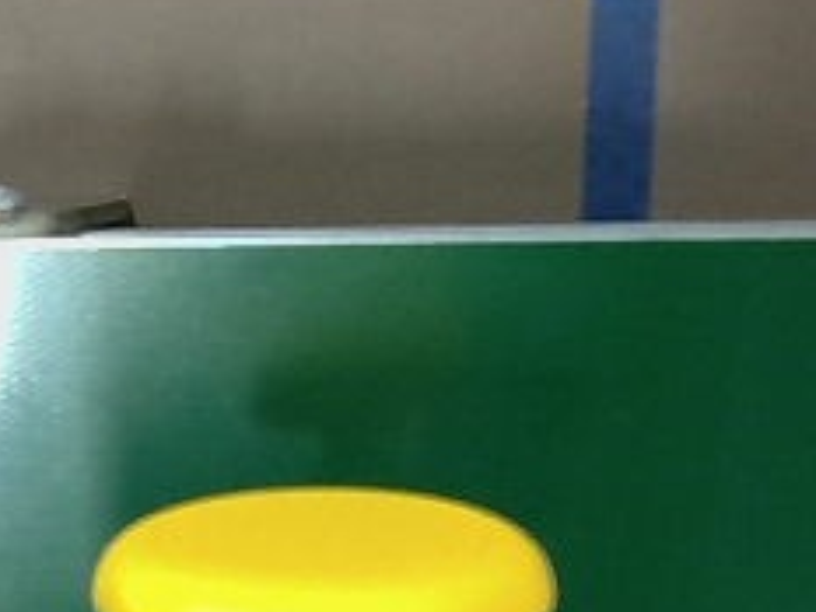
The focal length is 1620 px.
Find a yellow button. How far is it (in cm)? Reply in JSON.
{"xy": [292, 596], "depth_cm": 13.7}
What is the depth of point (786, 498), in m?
0.18
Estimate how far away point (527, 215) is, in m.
0.24
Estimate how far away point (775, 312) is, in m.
0.18
